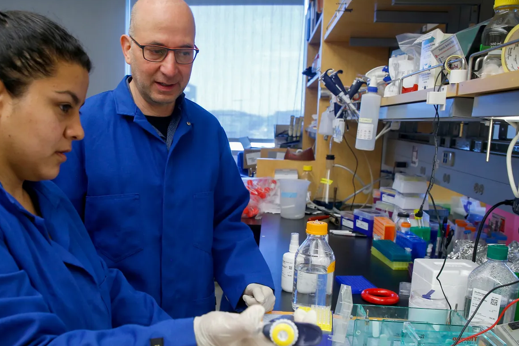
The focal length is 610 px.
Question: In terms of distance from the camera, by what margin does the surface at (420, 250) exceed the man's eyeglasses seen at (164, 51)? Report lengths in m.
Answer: Approximately 0.28 m

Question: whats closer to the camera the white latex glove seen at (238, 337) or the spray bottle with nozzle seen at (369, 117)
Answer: The white latex glove

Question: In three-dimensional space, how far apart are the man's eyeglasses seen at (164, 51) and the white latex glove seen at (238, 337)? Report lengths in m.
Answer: Approximately 0.76 m

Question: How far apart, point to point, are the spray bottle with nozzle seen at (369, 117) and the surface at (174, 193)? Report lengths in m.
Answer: Approximately 0.81 m

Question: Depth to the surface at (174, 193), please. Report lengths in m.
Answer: Approximately 1.38 m

